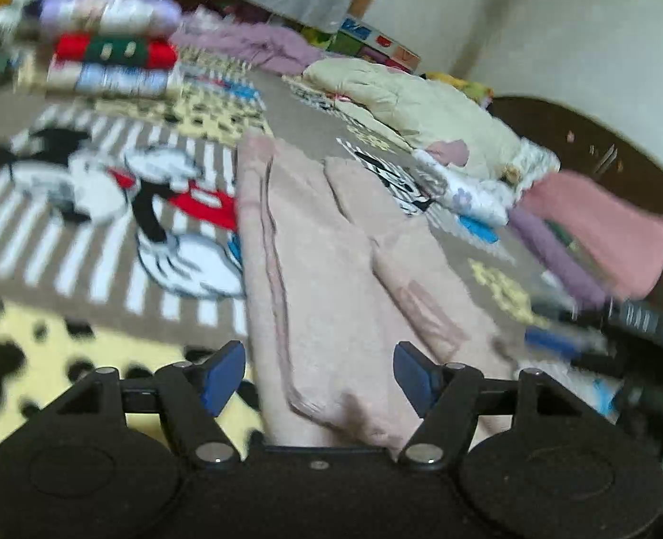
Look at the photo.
How far away does point (93, 195) sit from the point where this was shot? approx. 22.5 cm
Depth of the cartoon-print rug at (81, 227) from the viewer? approx. 19.7 cm
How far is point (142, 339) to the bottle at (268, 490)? I can't see the bottle here.
Camera-to-point (381, 243) range? approx. 36.0 cm
